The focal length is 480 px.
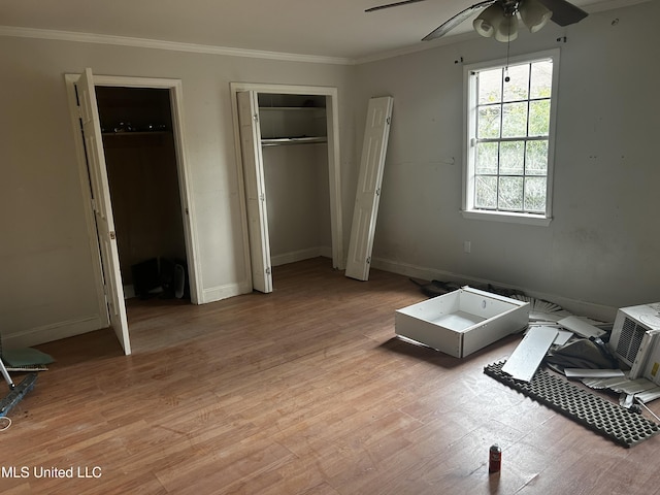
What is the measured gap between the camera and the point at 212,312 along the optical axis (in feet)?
15.2

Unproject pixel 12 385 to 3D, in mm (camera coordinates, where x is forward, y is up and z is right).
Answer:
(3133, -901, -2074)

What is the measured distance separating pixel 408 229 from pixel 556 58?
228 cm

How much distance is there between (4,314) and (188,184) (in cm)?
186

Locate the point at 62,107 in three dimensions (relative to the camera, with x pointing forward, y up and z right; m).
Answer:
(3.86, 1.13, -2.16)

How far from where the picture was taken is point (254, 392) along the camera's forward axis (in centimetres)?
311

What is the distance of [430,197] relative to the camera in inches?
205

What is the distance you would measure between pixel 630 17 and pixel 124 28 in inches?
151

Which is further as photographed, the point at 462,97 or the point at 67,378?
the point at 462,97

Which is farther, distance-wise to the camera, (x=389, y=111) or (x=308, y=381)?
(x=389, y=111)

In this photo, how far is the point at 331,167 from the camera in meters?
5.80

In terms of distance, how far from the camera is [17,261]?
383 cm

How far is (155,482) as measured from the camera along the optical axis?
2297 millimetres

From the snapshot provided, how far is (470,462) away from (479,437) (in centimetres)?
23

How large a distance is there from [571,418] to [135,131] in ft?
15.1

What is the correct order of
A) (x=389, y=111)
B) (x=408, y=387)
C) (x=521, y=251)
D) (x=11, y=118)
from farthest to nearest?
(x=389, y=111) > (x=521, y=251) > (x=11, y=118) > (x=408, y=387)

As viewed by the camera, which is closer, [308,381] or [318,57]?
[308,381]

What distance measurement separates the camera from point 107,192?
3486 mm

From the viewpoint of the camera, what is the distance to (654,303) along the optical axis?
11.3ft

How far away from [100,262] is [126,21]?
1.97 metres

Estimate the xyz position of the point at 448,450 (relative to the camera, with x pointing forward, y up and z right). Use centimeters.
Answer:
(244, -103, 60)

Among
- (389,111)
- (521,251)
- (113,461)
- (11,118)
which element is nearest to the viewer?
(113,461)

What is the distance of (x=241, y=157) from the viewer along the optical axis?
4969 millimetres
